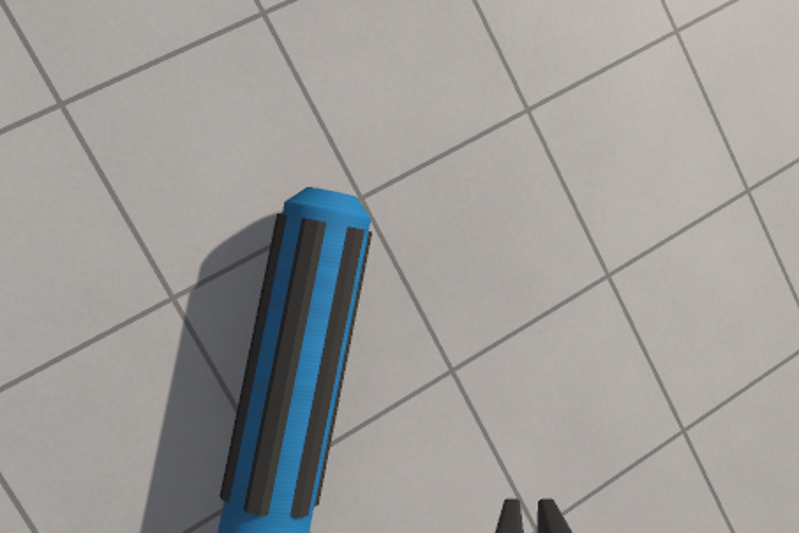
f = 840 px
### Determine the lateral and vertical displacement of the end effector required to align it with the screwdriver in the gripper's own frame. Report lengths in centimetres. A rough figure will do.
left by 4 centimetres / up by 2 centimetres

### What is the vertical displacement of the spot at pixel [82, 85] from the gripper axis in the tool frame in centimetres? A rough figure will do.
up by 7 centimetres

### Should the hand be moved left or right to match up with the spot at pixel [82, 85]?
left

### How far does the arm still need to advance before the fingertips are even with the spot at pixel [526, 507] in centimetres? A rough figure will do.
2 centimetres

